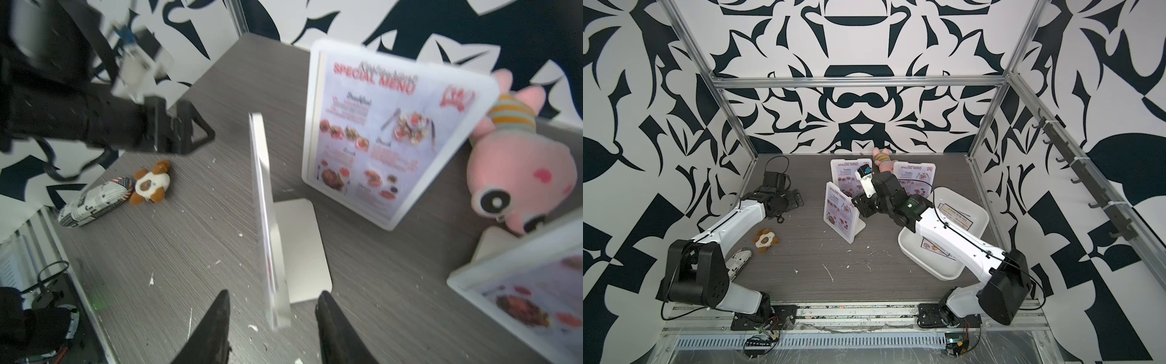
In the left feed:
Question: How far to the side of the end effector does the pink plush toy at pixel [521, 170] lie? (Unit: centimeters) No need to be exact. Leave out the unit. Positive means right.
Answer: +29

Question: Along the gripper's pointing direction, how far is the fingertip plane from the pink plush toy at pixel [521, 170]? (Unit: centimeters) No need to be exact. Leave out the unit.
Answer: 17

